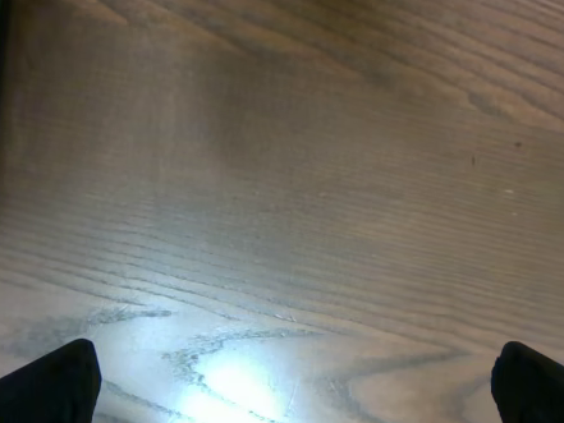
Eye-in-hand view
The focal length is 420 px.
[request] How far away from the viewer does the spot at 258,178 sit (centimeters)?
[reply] 28.6 cm
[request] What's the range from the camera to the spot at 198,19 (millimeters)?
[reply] 274 mm
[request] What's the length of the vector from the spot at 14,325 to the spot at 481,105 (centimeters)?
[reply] 35.8 cm
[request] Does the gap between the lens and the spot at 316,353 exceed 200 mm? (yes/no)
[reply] yes
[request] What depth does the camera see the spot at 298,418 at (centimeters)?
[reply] 30.1 cm
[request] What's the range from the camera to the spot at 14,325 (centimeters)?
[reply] 27.0 cm
